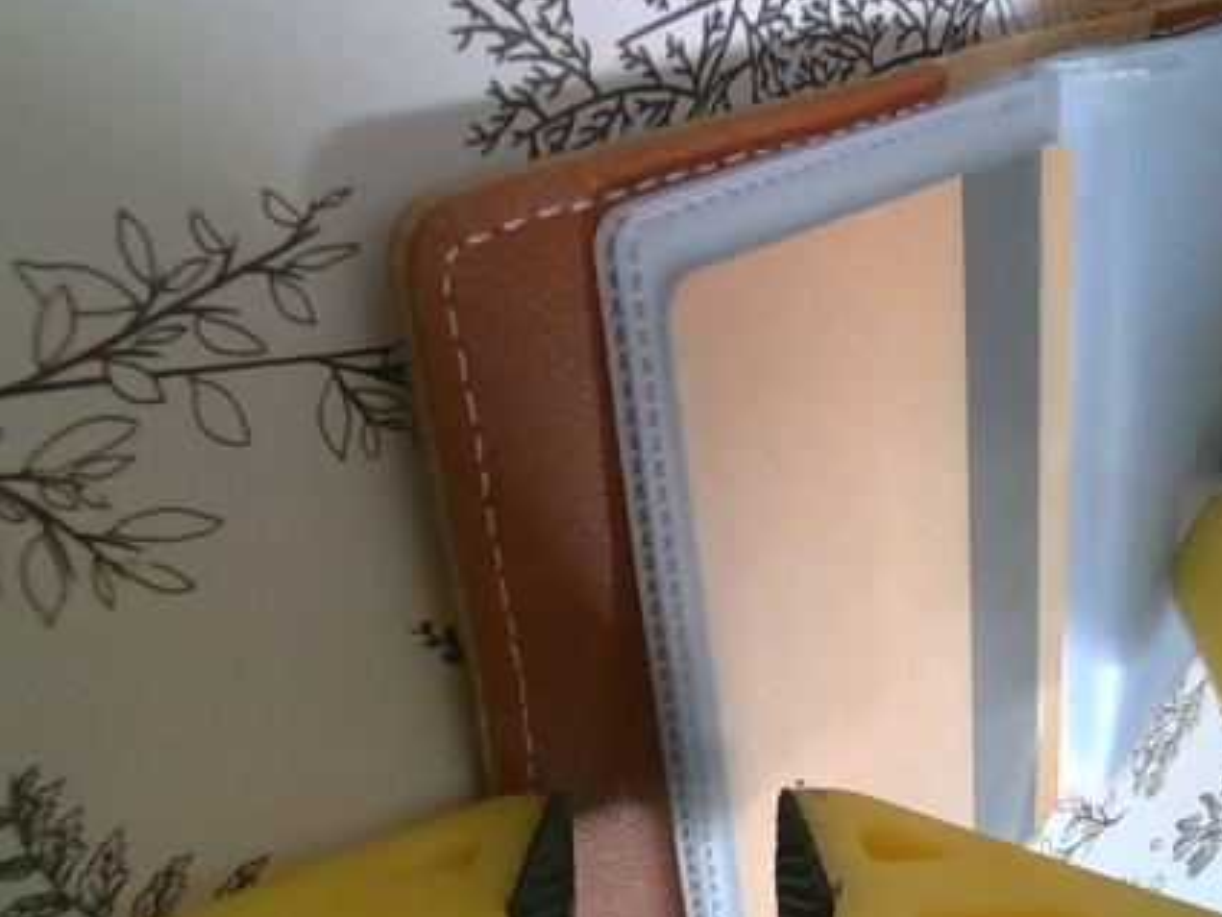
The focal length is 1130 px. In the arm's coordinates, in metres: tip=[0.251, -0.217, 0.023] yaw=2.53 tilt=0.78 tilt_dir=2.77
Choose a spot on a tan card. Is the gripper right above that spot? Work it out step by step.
Tan card: at (831, 514)
Going straight down, the gripper lands at: (657, 829)
Error right in the image ≈ 0.019 m
Error up in the image ≈ 0.023 m
Image right, in the arm's axes = (cos(yaw), sin(yaw)) = (cos(2.53), sin(2.53)) = (-0.819, 0.574)
Image up, in the arm's axes = (-sin(yaw), cos(yaw)) = (-0.574, -0.819)
Move = error right · image right + error up · image up = 0.019 · (-0.819, 0.574) + 0.023 · (-0.574, -0.819) = (-0.029, -0.008) m
New position = tip + move = (0.251, -0.217) + (-0.029, -0.008) = (0.222, -0.225) m
Distance to move = √((-0.029)² + (-0.008)²) = 0.030 m
Lined up (within 0.02 m)? 0.030 ≥ 0.02, so no
